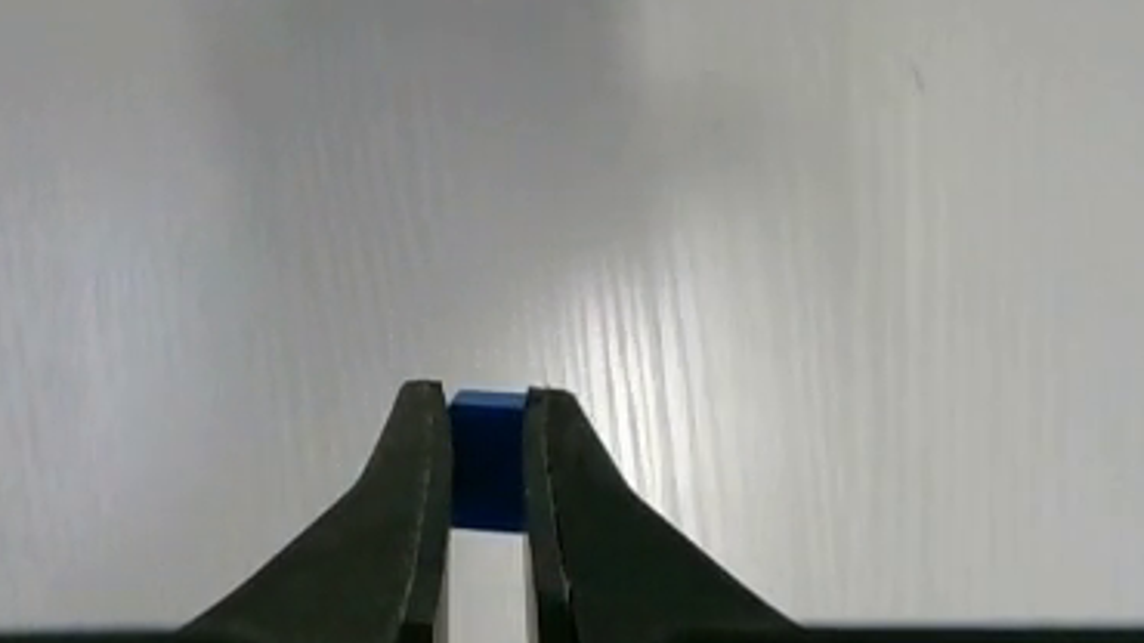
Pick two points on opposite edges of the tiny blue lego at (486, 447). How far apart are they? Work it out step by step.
Physical size: about 1.5 cm
Endpoints: (485, 529), (488, 393)
Size in the image = sqrt((488 - 485)^2 + (529 - 393)^2) = 136 px
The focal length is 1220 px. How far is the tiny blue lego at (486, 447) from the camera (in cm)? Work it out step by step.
Depth = focal length * physical size / size in the image = 1220 * 1.5 / 136 = 13.5 cm
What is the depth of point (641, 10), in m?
0.237
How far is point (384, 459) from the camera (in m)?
0.115
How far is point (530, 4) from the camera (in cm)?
23.7
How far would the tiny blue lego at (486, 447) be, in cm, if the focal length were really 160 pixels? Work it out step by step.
Depth = focal length * physical size / size in the image = 160 * 1.5 / 136 = 1.8 cm
